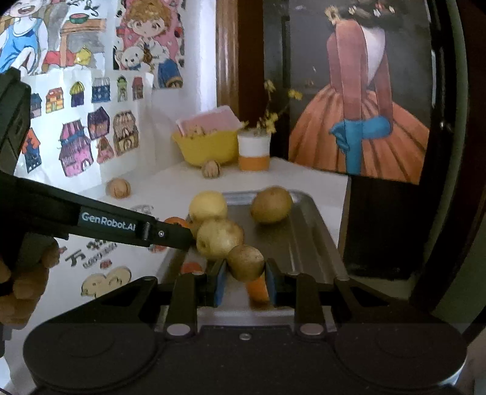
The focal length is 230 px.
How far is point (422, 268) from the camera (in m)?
0.83
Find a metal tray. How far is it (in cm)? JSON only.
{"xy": [299, 243], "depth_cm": 29.0}
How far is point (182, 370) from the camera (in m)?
0.04
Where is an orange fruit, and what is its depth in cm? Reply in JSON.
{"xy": [257, 291], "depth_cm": 20.1}
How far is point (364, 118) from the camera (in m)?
0.73
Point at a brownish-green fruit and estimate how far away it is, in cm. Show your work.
Location: (272, 203)
Edges: (251, 214), (291, 197)
Size in the image = sqrt((291 - 251)**2 + (214 - 197)**2) = 43 px
Actual size ~ 6.3 cm
Depth = focal length * actual size / size in the image = 230 * 6.3 / 43 = 33.7 cm
